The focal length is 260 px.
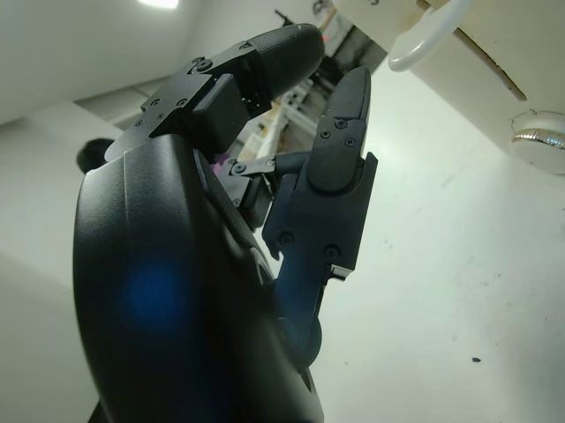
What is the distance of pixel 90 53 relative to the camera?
2.425m

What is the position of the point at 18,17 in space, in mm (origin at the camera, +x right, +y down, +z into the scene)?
(-1819, -1328, 1752)

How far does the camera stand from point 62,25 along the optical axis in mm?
2046

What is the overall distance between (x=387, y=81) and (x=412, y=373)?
1.432 feet

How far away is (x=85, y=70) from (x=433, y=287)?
332.4 centimetres

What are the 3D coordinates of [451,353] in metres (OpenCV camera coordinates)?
(0.098, 0.083, 0.144)

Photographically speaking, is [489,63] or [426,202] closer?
[489,63]

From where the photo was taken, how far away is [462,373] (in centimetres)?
13.5

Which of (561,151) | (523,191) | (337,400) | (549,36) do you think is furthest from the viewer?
(337,400)

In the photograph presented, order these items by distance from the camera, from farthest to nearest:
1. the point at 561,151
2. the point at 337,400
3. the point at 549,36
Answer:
the point at 337,400 > the point at 561,151 > the point at 549,36

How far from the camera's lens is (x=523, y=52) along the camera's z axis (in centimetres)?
8.7

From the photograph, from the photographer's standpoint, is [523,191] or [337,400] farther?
[337,400]

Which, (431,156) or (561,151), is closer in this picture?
(561,151)

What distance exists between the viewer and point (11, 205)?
6.182ft

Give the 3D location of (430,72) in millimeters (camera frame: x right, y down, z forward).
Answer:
(74, -63, 124)

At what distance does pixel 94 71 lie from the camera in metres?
2.604

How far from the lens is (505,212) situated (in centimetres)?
15.6

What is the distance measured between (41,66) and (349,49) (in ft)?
10.775

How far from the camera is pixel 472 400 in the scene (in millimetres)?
124

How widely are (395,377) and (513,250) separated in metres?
0.104

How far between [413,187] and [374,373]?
0.159 m

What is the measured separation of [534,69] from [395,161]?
208 mm

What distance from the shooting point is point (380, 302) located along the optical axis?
0.210 metres
